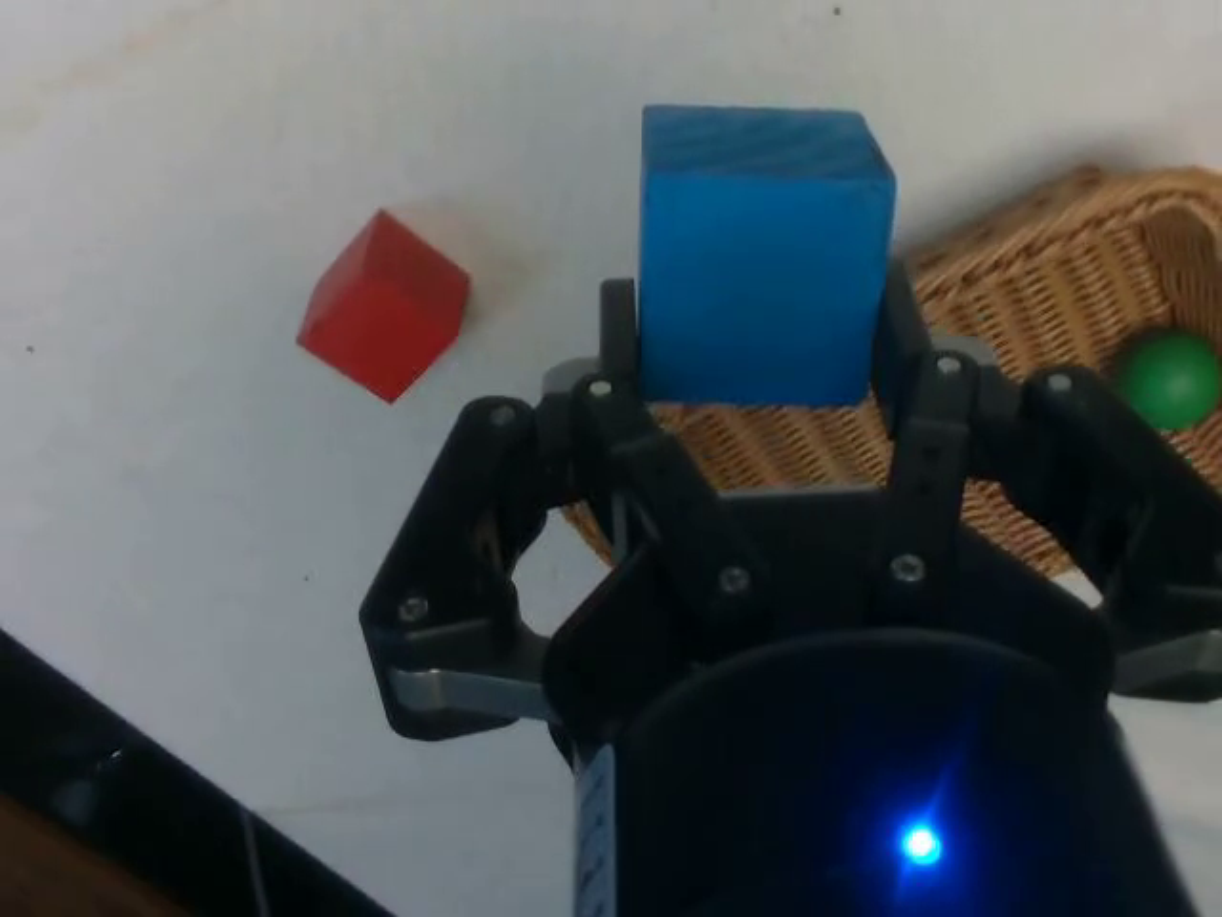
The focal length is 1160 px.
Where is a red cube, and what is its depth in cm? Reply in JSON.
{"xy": [384, 314], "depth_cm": 46.9}
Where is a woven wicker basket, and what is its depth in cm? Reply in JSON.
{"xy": [1104, 256], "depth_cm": 49.2}
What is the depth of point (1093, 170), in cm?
46.4
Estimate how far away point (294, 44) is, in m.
0.447
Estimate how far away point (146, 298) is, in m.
0.525
